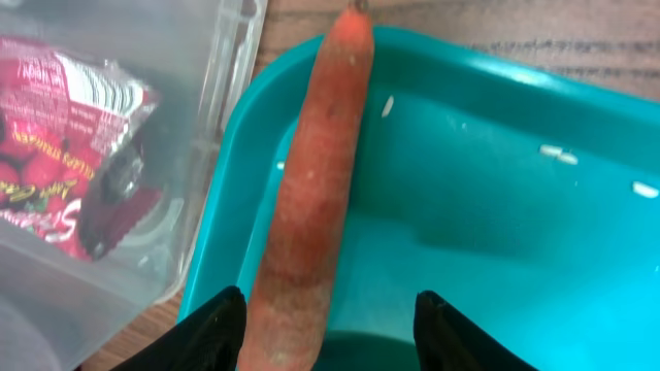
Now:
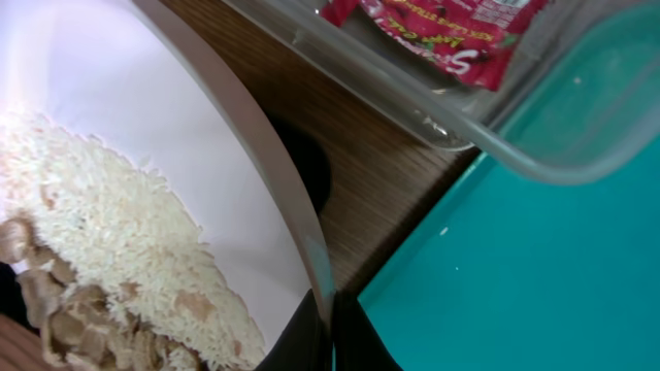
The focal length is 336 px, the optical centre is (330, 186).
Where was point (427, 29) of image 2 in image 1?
[46, 177]
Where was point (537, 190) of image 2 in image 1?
hidden
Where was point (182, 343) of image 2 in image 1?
out of view
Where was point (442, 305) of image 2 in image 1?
out of view
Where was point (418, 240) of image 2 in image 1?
out of view
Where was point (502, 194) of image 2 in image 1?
hidden
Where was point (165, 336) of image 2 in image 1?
out of view
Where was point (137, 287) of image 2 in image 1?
out of view
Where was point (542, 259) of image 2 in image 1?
out of view
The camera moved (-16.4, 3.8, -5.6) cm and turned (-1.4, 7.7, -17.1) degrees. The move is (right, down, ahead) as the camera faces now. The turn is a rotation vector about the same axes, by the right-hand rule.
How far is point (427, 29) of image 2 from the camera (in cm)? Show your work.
Same point in image 1: (46, 177)
Lens distortion: small
With the camera's turn undone = (46, 177) rotated by (1.4, -7.7, 17.1) degrees = (-23, 65)
Shift in x = -23 − 427 = -450 px
Pixels from centre = -23 − 330 = -353 px
Depth = (focal length × move right − pixels from centre × move ahead) / shift = (336 × (-16.4) − (-353) × (-5.6)) / (-450) = (-5510.4 − 1976.8) / (-450) = -7487.2 / (-450) = 16.6 cm
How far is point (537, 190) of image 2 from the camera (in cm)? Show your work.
Same point in image 1: hidden, so can't triangulate
Depth ≈ 18.7 cm
